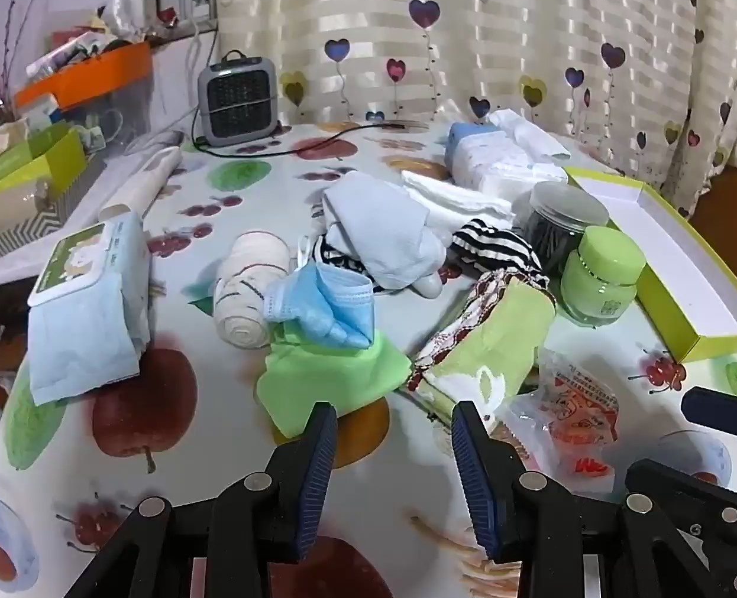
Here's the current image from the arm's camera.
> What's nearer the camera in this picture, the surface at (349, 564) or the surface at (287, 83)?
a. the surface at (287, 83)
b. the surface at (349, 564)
b
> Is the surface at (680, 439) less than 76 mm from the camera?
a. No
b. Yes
a
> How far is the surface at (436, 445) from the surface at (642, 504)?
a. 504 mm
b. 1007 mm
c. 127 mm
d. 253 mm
c
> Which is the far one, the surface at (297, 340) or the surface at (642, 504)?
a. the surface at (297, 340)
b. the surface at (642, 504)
a
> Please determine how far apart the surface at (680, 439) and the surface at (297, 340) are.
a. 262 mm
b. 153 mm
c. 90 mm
a
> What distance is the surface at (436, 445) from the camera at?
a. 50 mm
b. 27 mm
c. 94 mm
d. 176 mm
d
